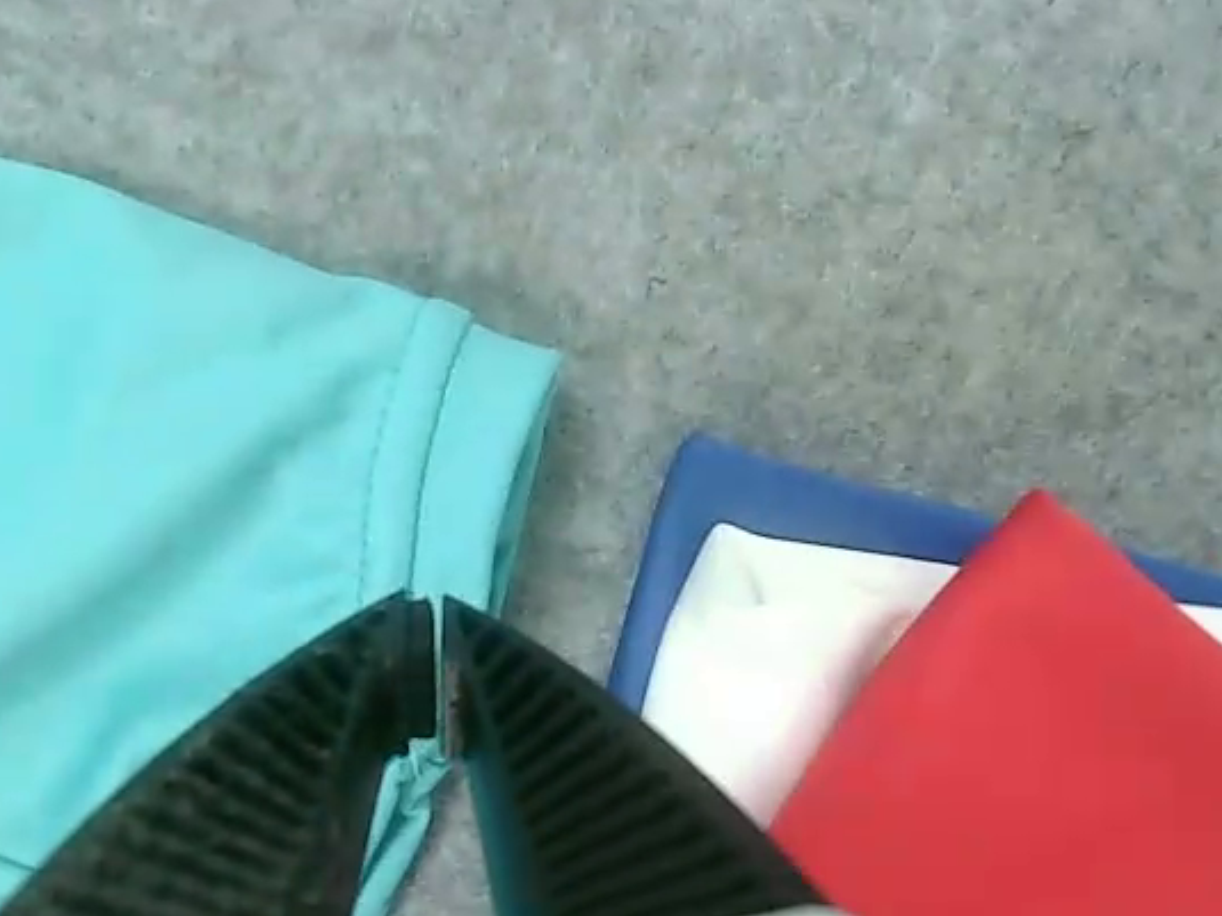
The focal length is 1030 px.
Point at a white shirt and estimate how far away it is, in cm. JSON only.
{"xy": [761, 640], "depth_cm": 16.3}
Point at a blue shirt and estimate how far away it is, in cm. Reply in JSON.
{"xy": [681, 526], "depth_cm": 17.9}
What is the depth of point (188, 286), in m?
0.165
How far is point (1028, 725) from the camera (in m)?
0.154
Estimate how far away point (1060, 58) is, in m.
0.174
